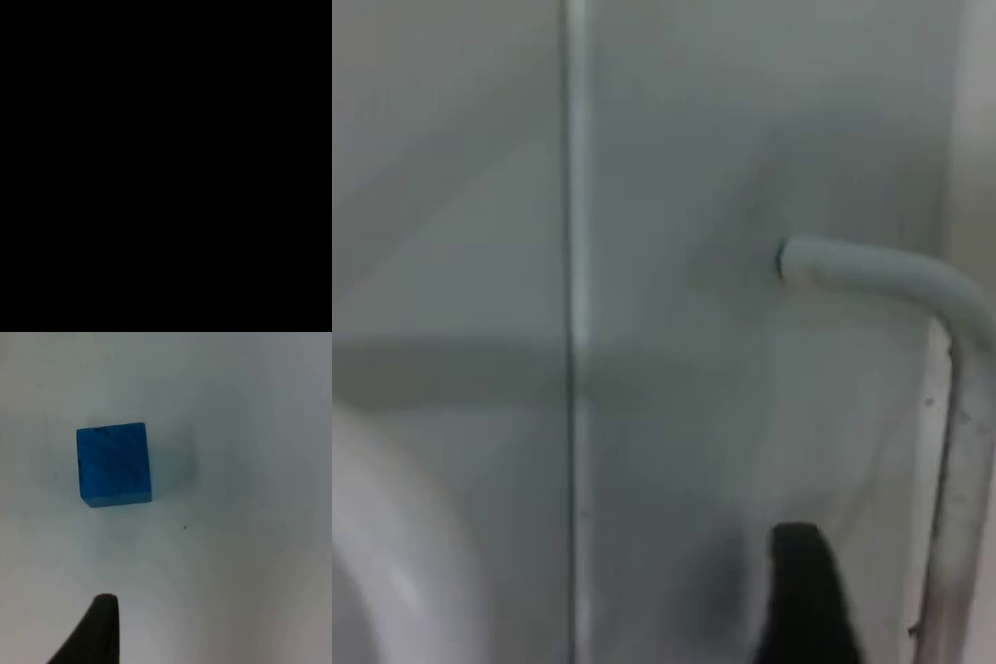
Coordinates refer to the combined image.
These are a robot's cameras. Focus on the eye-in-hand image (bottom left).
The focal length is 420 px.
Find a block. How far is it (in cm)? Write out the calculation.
Position in the image: (114, 465)
Endpoints: (78, 468), (149, 462)
Apparent span = √((149 - 78)² + (468 - 462)²) = 71 px
Actual span ≈ 5.0 cm
Depth = focal length × actual span / apparent span = 420 × 5.0 / 71 = 29.6 cm
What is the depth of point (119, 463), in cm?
29.6
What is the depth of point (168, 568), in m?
0.33
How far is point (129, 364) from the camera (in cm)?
35.9
